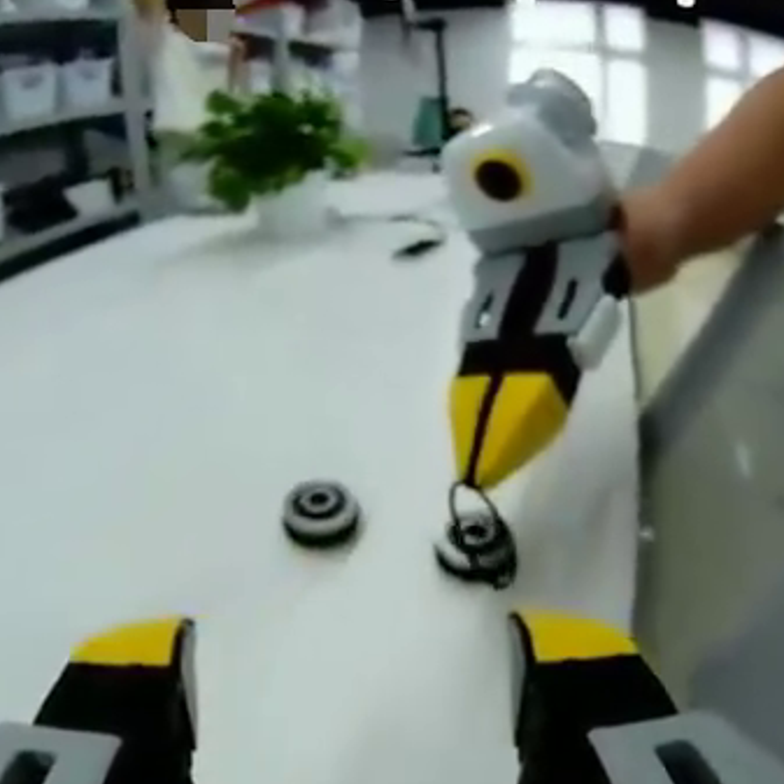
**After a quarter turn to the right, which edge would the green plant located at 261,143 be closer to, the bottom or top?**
top

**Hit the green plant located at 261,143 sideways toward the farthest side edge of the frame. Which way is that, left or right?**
right

